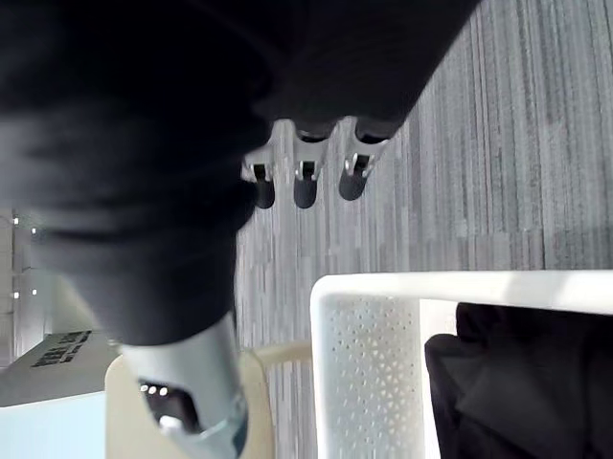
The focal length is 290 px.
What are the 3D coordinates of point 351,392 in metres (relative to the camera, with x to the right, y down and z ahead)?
(0.050, 0.140, 0.268)

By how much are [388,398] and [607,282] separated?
0.216 m

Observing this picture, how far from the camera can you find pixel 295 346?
40.5 cm

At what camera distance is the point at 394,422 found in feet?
0.926

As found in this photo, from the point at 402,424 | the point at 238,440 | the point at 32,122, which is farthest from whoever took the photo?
the point at 402,424

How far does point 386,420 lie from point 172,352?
0.953 ft

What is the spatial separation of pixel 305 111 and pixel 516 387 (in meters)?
0.224

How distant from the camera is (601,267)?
44.4 centimetres

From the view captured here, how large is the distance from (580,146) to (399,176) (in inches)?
15.19

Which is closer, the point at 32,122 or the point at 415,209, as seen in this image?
the point at 32,122

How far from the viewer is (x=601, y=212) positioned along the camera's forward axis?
444 millimetres

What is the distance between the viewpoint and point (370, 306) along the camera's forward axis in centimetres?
28.8

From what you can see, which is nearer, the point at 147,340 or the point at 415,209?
the point at 147,340

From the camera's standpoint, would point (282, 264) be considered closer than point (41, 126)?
No

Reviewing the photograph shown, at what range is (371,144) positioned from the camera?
127mm

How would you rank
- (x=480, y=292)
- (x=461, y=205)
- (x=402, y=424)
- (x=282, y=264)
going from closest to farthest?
(x=480, y=292), (x=402, y=424), (x=461, y=205), (x=282, y=264)

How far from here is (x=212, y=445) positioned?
7.3 centimetres

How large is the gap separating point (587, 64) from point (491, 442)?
1.970 feet

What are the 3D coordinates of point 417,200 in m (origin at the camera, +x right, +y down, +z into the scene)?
(0.310, -0.108, 0.755)

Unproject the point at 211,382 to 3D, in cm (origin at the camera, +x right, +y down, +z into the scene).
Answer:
(-2.0, 3.2, 6.6)

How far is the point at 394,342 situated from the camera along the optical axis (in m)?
0.295

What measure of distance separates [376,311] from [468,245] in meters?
0.452

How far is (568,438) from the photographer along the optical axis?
16.6 cm
